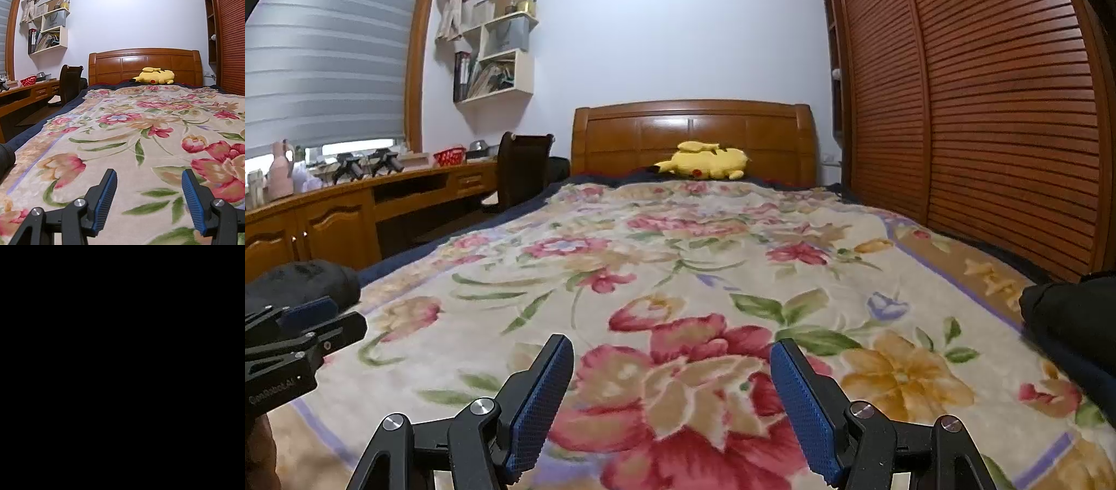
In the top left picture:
### From the camera, how far is the floral blanket located at (x=152, y=126)?
A: 587 millimetres B: 312 millimetres C: 2073 millimetres D: 1103 millimetres
A

### I want to know how far the spot at pixel (x=27, y=183) is from the camera.
A: 530 millimetres B: 299 millimetres
B

### I want to know how far the yellow plush toy located at (x=156, y=76) is from the camera.
A: 2549 millimetres B: 1641 millimetres
B

